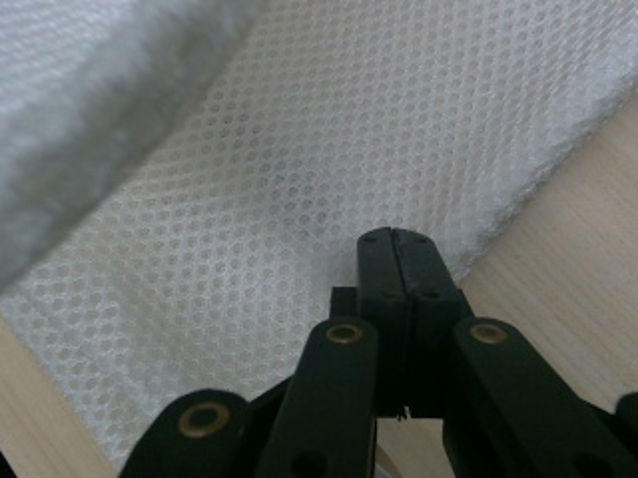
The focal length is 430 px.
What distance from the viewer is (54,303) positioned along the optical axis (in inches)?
4.62

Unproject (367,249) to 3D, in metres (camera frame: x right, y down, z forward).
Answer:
(0.010, 0.002, 0.087)

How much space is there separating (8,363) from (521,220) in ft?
0.515

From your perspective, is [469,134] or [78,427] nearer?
[469,134]

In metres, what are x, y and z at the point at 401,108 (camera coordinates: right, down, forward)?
(0.020, -0.031, 0.101)

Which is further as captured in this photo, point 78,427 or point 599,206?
point 78,427

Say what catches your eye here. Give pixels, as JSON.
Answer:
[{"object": "flat mesh", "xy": [280, 230]}]

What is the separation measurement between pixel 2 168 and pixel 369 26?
104 mm

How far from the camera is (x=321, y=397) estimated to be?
0.181ft

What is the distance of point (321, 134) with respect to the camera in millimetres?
106

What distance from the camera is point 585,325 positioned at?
0.105 meters

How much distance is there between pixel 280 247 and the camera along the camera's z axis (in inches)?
4.10

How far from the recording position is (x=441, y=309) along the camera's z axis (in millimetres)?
69

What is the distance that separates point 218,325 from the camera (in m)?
0.105

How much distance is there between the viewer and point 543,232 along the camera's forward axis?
0.362ft

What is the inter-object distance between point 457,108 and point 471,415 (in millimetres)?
67

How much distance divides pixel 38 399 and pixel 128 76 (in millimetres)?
99

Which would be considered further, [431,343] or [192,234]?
[192,234]
